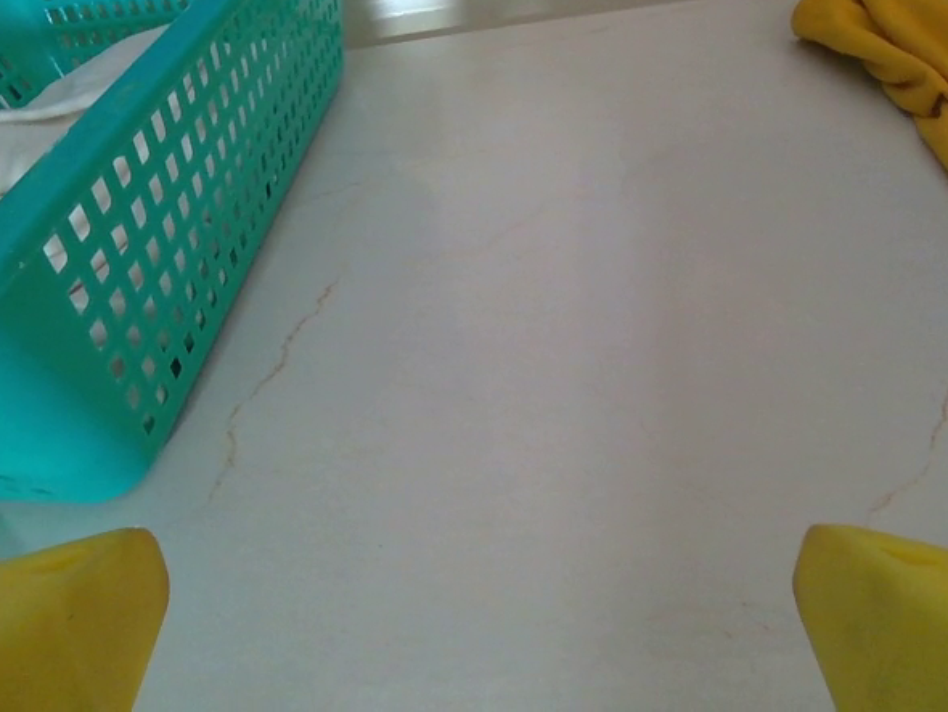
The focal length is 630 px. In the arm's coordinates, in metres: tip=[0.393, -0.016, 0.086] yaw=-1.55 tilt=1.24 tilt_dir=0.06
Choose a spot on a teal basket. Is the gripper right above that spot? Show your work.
Teal basket: at (82, 346)
Spot straight below the gripper: (513, 696)
Error right in the picture: about -0.095 m
Error up in the picture: about 0.060 m
Picture right, in the arm's axes = (cos(yaw), sin(yaw)) = (cos(-1.55), sin(-1.55)) = (0.021, -1.000)
Picture up, in the arm's axes = (-sin(yaw), cos(yaw)) = (1.000, 0.021)
Move = error right * picture right + error up * picture up = -0.095 * (0.021, -1.000) + 0.060 * (1.000, 0.021) = (0.058, 0.096) m
Goal = tip + move = (0.393, -0.016) + (0.058, 0.096) = (0.451, 0.080) m
Distance to move = sqrt(0.058^2 + 0.096^2) = 0.112 m
Lined up (within 0.02 m)? 0.112 >= 0.02, so no
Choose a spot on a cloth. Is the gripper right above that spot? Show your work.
Cloth: at (900, 8)
Spot straight below the gripper: (513, 696)
Error right in the picture: about 0.185 m
Error up in the picture: about 0.251 m
Picture right, in the arm's axes = (cos(yaw), sin(yaw)) = (cos(-1.55), sin(-1.55)) = (0.021, -1.000)
Picture up, in the arm's axes = (-sin(yaw), cos(yaw)) = (1.000, 0.021)
Move = error right * picture right + error up * picture up = 0.185 * (0.021, -1.000) + 0.251 * (1.000, 0.021) = (0.255, -0.180) m
Goal = tip + move = (0.393, -0.016) + (0.255, -0.180) = (0.648, -0.196) m
Distance to move = sqrt(0.255^2 + (-0.180)^2) = 0.312 m
Lined up (within 0.02 m)? 0.312 >= 0.02, so no
